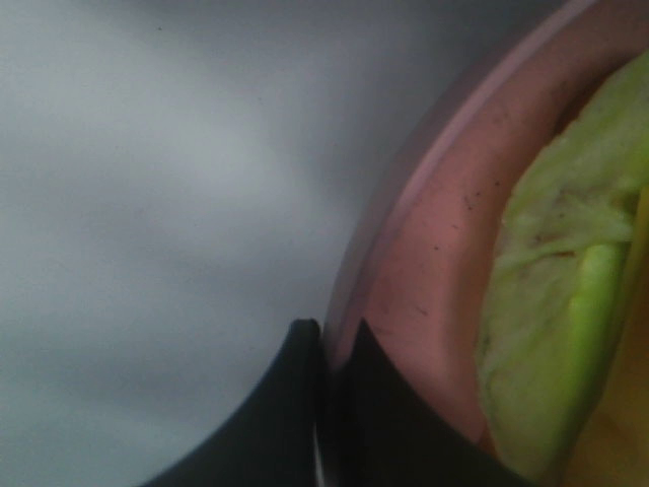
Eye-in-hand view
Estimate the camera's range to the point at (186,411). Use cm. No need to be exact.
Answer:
24cm.
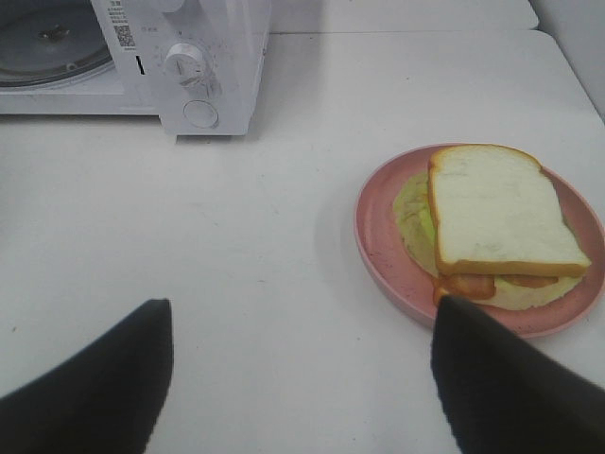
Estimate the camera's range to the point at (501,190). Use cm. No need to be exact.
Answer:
41cm.
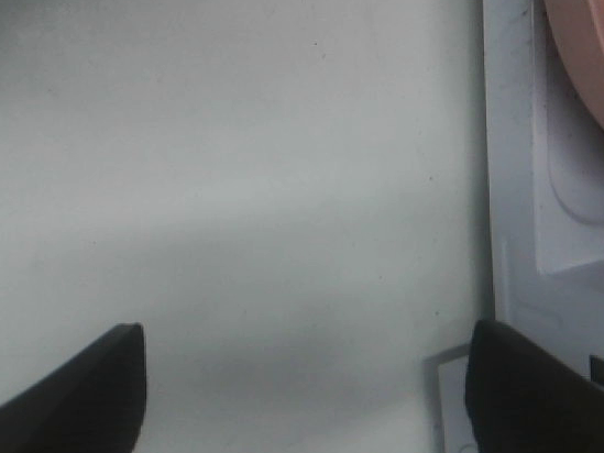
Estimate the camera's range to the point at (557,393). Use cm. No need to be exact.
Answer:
9cm.
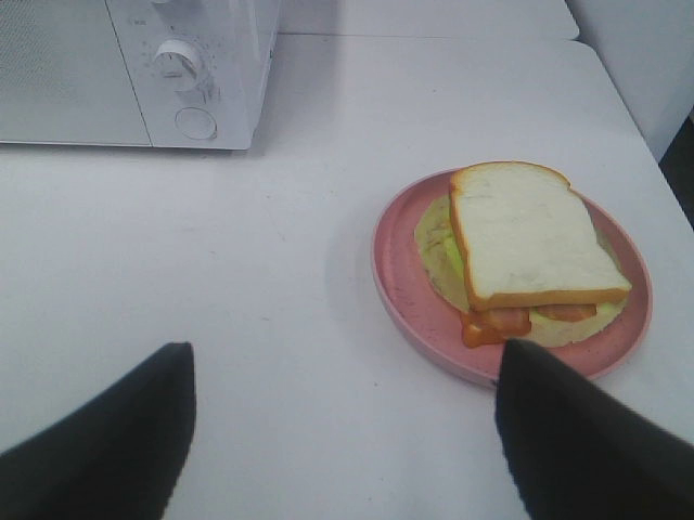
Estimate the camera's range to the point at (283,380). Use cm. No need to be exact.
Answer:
38cm.
